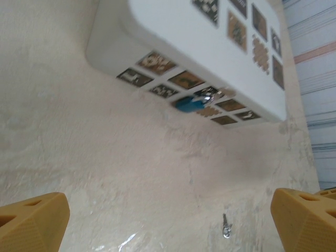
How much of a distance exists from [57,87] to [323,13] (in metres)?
0.806

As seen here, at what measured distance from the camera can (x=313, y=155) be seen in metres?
0.589

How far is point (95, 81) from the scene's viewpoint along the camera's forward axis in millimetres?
192

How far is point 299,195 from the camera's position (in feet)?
0.267

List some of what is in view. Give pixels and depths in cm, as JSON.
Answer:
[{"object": "white patterned box", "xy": [184, 47], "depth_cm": 15.4}, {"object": "tiny blue padlock", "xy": [190, 103], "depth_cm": 23.0}]

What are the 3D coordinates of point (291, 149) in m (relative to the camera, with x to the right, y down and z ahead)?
(0.301, 0.060, 0.486)

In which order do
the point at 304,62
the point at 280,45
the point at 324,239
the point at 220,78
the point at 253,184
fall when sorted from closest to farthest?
the point at 324,239 < the point at 220,78 < the point at 280,45 < the point at 253,184 < the point at 304,62

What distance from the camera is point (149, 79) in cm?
20.2

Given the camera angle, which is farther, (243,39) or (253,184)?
(253,184)

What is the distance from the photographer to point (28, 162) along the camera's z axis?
14.7 centimetres

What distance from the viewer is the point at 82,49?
0.189 m

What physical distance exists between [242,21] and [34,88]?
217 mm

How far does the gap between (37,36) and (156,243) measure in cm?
21.8

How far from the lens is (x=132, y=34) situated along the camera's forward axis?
14.0 centimetres

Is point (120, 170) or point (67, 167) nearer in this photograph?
point (67, 167)

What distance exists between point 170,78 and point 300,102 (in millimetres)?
555

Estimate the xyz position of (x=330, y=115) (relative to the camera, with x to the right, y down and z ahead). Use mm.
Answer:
(501, -27, 616)

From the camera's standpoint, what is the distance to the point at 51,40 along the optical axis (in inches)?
6.78
